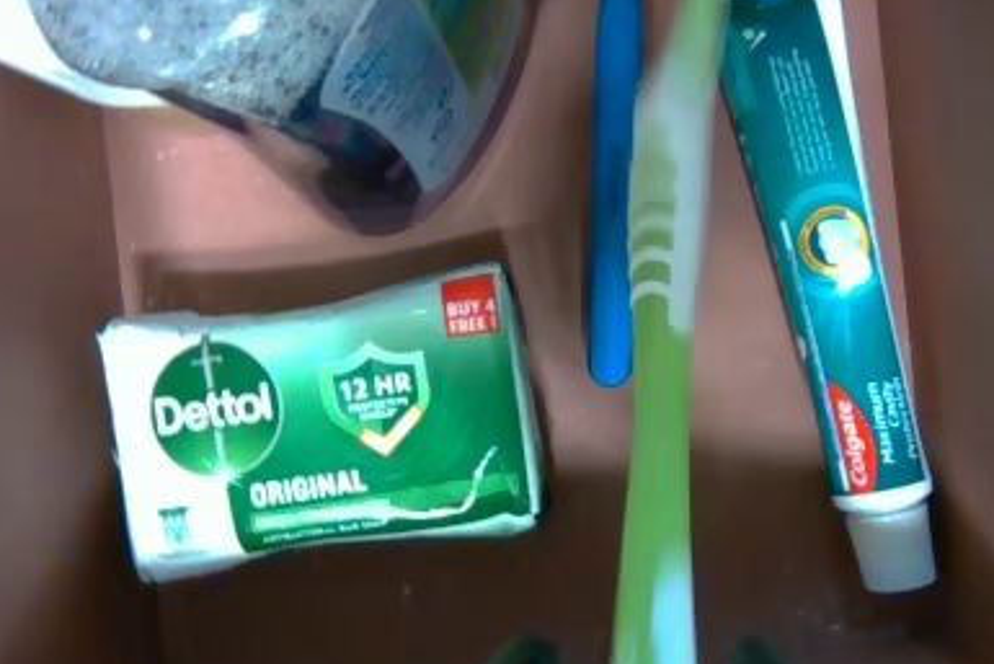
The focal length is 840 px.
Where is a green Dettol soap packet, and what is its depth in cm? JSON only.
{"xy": [329, 425], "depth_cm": 16.6}
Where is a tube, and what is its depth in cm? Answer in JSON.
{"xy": [786, 78], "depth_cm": 18.5}
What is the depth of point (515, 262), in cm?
19.6
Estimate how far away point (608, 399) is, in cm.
19.8
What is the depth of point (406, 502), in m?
0.17
